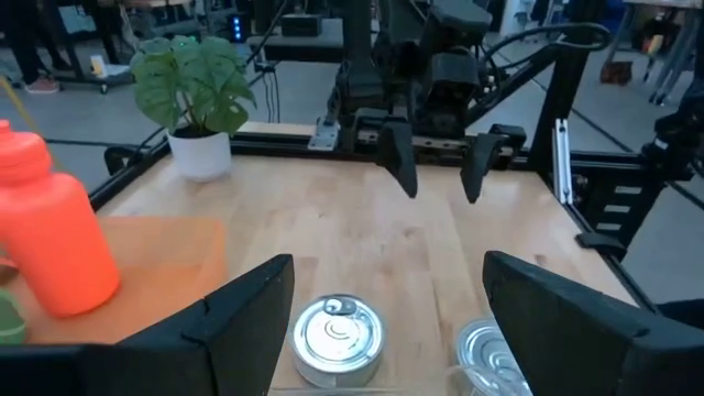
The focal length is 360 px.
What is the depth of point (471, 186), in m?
0.345
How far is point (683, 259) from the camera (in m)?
1.692
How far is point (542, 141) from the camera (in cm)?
64.6
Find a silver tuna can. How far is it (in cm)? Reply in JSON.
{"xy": [336, 339], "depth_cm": 31.6}
